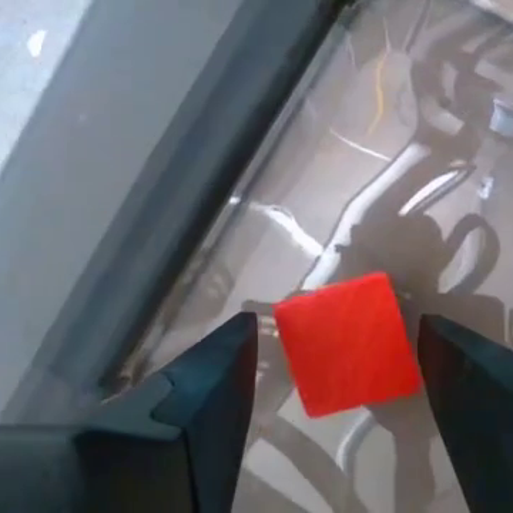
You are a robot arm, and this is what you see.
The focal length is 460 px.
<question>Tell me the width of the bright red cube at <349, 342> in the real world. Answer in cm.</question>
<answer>2.8 cm.</answer>
